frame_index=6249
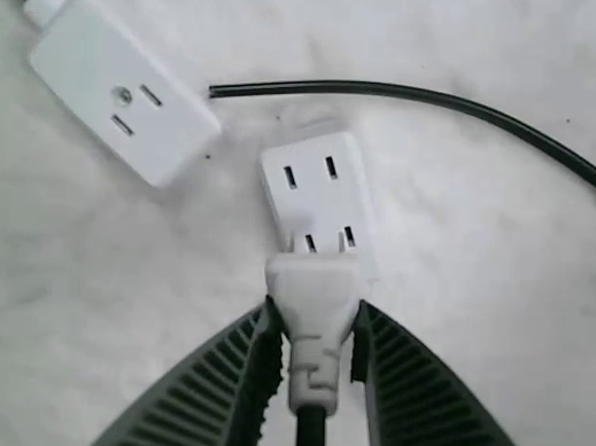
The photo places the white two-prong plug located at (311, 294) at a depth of 12.2 centimetres.
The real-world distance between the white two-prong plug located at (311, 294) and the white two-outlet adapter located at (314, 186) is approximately 4.1 centimetres.
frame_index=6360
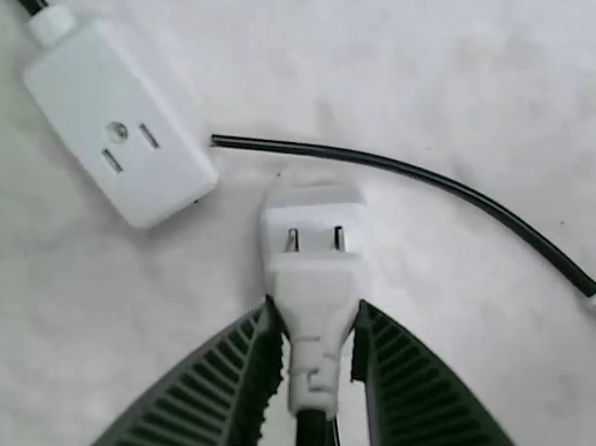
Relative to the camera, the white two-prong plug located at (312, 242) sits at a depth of 14.7 centimetres.
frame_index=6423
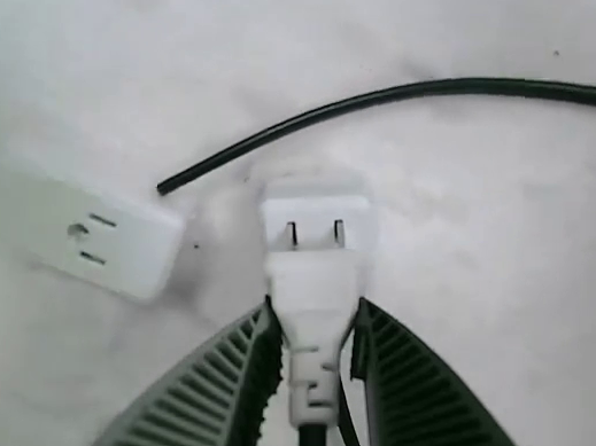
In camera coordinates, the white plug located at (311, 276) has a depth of 12.0 centimetres.
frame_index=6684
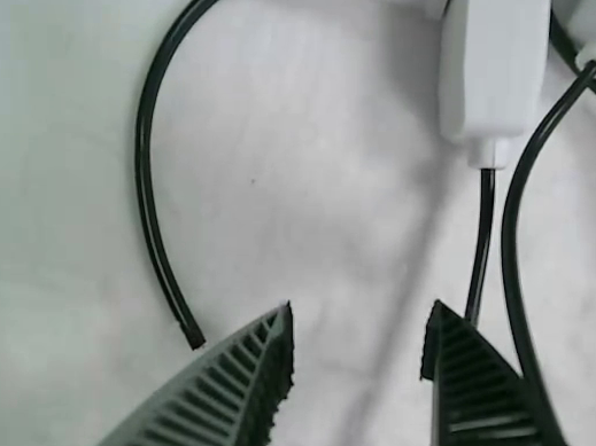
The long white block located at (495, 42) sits 11.9 centimetres from the camera.
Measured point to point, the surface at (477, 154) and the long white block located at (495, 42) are 2.6 centimetres apart.
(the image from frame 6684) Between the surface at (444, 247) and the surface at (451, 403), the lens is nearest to the surface at (451, 403).
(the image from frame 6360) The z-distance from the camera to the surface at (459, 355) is 17.3 centimetres.
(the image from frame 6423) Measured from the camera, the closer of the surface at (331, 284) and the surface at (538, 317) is the surface at (331, 284).
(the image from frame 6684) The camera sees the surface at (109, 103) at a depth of 15.7 centimetres.
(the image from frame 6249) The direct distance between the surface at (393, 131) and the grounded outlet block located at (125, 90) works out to 7.6 centimetres.
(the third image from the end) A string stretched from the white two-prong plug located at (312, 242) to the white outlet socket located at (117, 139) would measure 5.8 centimetres.
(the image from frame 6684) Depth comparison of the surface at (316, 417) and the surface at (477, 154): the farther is the surface at (316, 417).
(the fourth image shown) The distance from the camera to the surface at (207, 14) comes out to 14.9 centimetres.
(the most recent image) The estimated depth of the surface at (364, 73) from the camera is 14.9 centimetres.
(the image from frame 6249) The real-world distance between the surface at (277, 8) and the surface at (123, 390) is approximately 15.6 centimetres.
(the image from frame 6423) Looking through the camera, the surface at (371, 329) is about 11.6 centimetres away.
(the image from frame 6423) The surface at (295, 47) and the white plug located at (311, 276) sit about 5.1 centimetres from each other.
